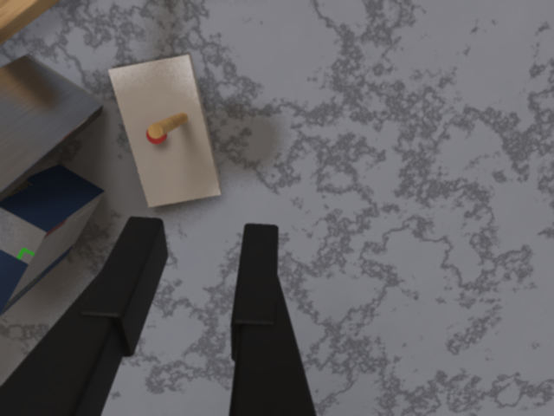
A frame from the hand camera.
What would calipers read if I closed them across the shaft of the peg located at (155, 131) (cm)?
Around 0.6 centimetres

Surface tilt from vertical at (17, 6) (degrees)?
Around 89°

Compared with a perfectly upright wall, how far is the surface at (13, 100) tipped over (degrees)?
Around 29°

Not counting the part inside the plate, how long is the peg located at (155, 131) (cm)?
Around 6.1 centimetres

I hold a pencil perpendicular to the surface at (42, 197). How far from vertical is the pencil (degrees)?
Around 90°

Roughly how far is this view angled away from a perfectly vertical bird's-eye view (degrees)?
Around 18°

